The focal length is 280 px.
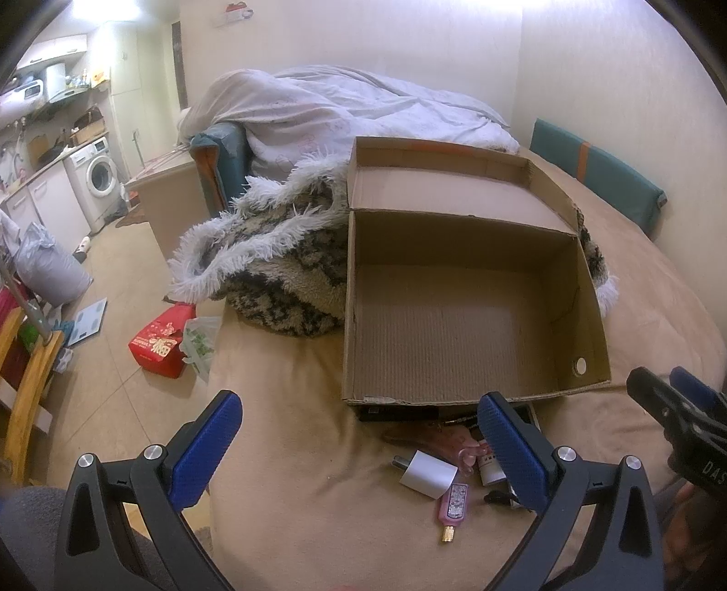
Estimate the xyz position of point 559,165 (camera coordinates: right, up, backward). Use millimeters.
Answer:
(1049, 712, -1129)

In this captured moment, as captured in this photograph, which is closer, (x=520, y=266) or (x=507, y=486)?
(x=507, y=486)

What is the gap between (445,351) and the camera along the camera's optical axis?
0.319 m

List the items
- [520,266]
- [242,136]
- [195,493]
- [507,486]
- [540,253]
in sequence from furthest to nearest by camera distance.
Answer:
[242,136], [520,266], [540,253], [507,486], [195,493]

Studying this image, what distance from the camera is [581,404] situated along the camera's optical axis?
0.269 metres

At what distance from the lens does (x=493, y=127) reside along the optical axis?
1099 millimetres

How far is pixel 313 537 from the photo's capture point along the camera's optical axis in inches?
7.10

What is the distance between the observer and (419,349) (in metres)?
0.320

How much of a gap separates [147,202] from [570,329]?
110.4 centimetres

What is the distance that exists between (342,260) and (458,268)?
6.17 inches

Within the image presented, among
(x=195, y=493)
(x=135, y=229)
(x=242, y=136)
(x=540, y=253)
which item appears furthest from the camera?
(x=135, y=229)

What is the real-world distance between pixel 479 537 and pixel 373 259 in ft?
1.115

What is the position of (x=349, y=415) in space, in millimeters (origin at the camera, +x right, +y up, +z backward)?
(-14, -124, -274)

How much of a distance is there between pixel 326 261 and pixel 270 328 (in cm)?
11.7

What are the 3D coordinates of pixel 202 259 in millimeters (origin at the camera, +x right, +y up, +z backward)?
(-244, 58, -378)

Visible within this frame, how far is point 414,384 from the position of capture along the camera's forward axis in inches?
11.83

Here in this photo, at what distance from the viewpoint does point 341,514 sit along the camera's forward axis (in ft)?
0.653

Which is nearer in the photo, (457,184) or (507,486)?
(507,486)

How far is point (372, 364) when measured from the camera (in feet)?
1.025

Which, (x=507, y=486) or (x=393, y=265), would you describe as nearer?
(x=507, y=486)

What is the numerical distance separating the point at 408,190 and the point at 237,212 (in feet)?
0.876

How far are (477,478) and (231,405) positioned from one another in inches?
9.85

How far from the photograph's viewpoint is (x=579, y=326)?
0.880ft
